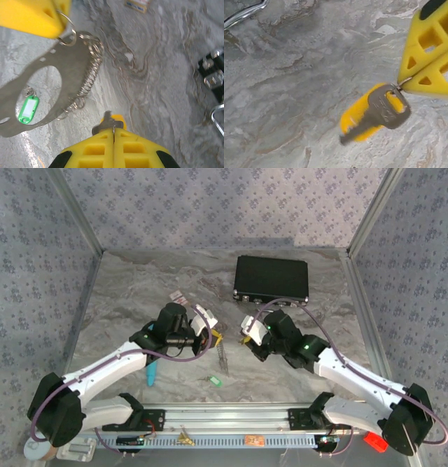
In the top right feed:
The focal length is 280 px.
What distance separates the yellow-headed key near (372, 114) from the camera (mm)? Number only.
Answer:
159
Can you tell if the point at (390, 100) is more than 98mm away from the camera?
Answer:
Yes.
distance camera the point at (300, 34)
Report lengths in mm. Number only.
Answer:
367
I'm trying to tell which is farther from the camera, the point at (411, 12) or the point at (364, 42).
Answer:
point at (411, 12)
